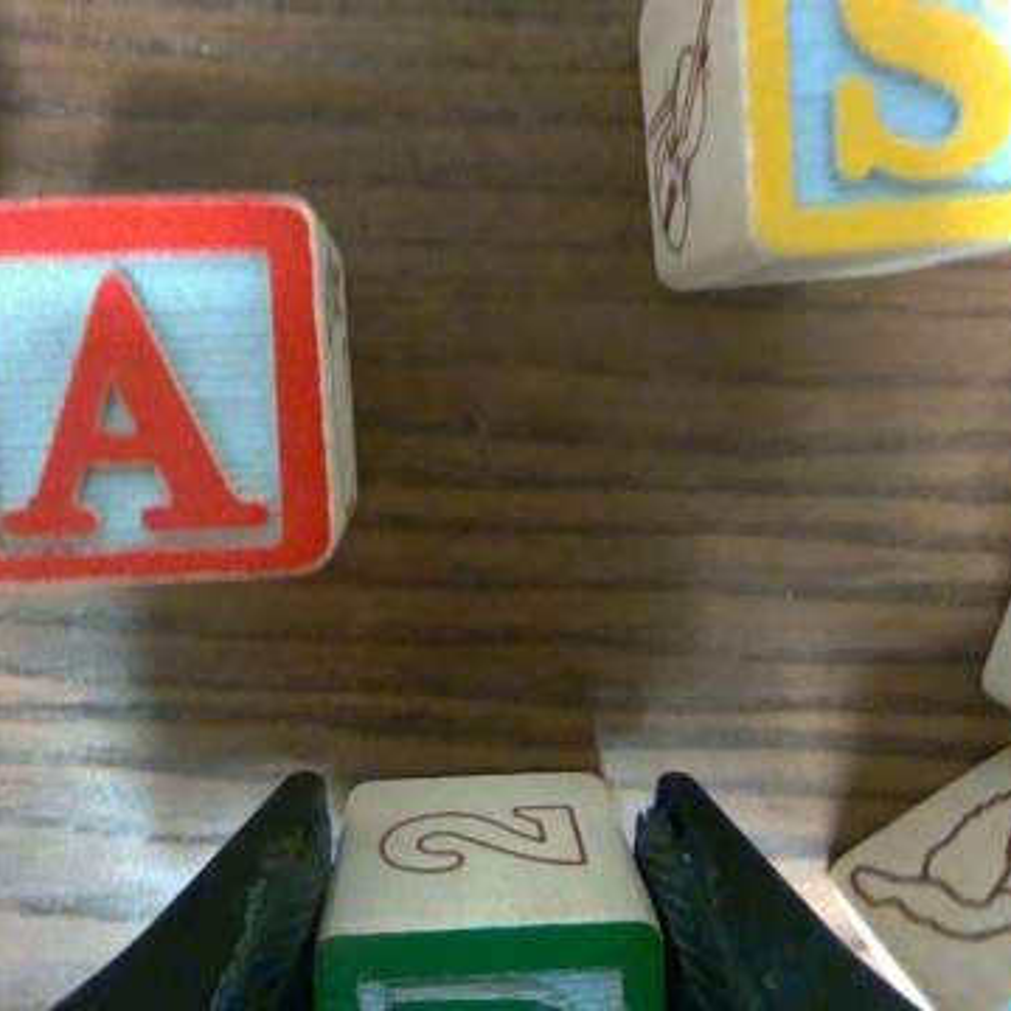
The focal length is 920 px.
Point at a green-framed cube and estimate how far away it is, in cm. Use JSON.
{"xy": [484, 871], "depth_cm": 8.1}
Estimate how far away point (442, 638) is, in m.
0.104
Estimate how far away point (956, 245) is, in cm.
7.3
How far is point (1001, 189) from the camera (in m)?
0.071
